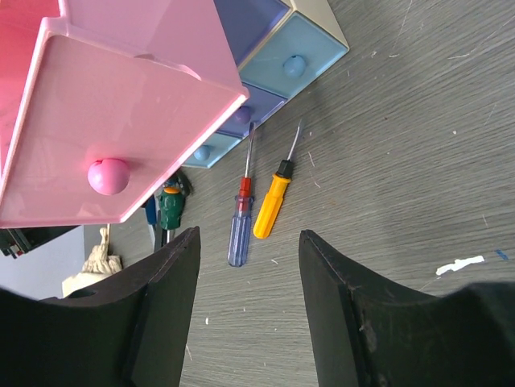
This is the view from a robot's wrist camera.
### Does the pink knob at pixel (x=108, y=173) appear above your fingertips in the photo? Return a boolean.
True

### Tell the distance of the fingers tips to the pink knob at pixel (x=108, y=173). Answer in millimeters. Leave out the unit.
72

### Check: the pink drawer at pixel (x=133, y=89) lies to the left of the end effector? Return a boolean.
True

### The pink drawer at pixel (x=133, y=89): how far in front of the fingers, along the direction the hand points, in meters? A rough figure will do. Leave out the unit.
0.02

